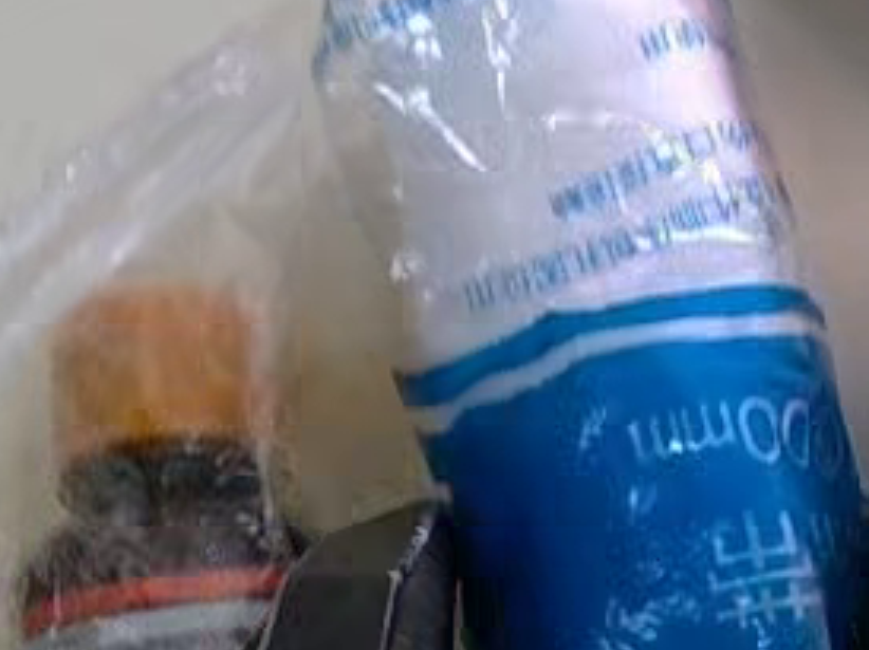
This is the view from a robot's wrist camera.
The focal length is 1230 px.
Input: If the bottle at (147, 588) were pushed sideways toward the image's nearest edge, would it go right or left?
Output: Left
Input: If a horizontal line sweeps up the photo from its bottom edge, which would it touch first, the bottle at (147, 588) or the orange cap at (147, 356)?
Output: The bottle
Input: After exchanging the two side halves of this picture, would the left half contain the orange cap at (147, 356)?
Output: No
